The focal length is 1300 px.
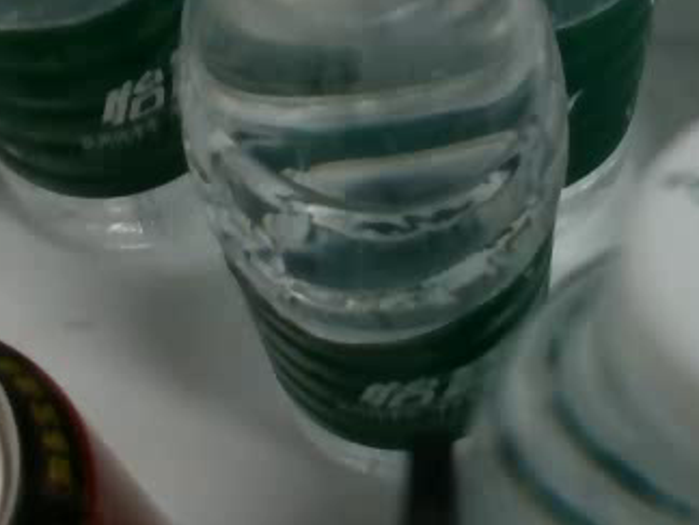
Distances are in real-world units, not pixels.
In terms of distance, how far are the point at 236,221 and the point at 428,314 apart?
3.4cm

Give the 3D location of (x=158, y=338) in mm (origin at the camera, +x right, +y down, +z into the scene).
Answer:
(-45, 18, 318)

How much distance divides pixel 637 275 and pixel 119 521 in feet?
0.400

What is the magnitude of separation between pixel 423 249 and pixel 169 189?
0.122 meters

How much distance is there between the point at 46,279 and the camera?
0.326 m

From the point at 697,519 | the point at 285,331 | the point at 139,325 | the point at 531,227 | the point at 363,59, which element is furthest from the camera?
the point at 139,325

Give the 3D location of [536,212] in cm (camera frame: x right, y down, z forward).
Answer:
(2.8, -0.8, 19.8)

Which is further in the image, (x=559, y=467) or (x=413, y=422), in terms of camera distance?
(x=413, y=422)

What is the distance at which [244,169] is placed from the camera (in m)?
0.185

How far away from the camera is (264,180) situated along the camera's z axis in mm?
184

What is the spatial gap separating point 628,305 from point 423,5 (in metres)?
0.060

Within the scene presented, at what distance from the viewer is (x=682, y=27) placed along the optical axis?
0.331 metres

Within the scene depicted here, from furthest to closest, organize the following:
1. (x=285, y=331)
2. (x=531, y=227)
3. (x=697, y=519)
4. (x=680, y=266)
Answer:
(x=285, y=331)
(x=531, y=227)
(x=697, y=519)
(x=680, y=266)

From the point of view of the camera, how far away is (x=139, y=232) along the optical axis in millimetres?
314

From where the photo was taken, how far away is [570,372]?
0.461 feet

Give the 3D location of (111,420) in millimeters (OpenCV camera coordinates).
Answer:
(-55, 37, 310)

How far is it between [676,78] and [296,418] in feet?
0.445

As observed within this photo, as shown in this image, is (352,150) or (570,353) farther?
(352,150)

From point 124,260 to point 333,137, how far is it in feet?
0.524

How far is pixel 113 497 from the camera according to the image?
20.8 centimetres

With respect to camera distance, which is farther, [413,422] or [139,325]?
[139,325]

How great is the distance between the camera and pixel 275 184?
18.3cm

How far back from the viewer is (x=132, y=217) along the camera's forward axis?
306mm
